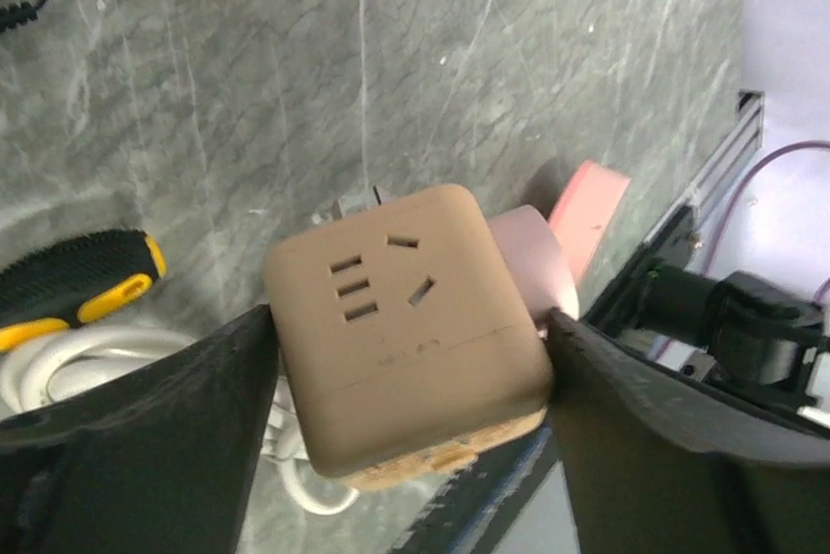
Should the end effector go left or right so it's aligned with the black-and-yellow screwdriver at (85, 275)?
Left

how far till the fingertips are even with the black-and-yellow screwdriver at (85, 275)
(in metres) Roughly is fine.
Around 0.02 m

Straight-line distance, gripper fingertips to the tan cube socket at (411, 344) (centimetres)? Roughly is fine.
Around 3 cm

